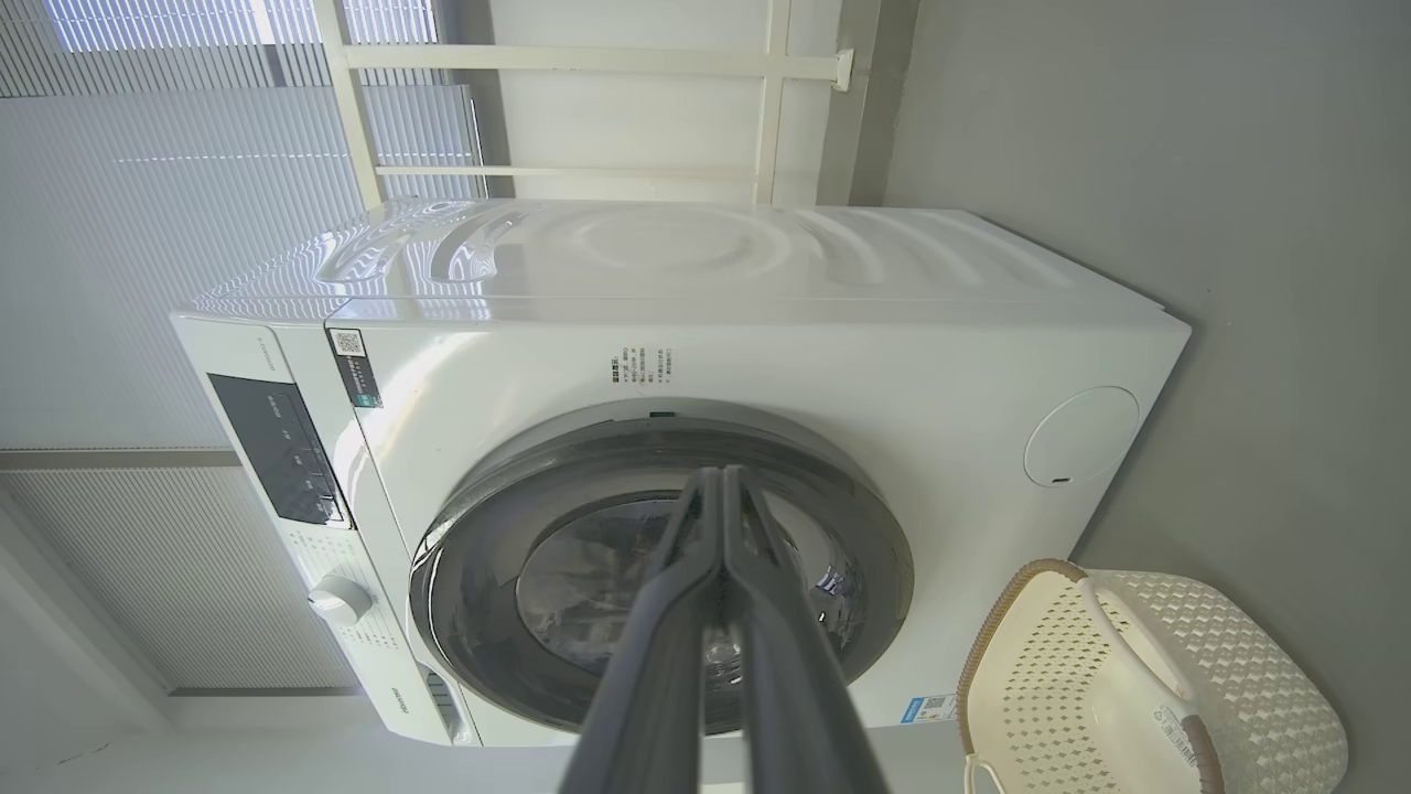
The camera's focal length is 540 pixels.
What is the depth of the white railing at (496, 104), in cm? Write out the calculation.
True size ≈ 79.2 cm
Endpoints: (337, 104), (781, 104)
Size in pixels = 781 - 337 = 444 px
Depth = focal length * true size / size in pixels = 540 * 79.2 / 444 = 96.3 cm
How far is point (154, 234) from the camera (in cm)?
109.0
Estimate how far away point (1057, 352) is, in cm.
40.4
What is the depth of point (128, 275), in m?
1.125
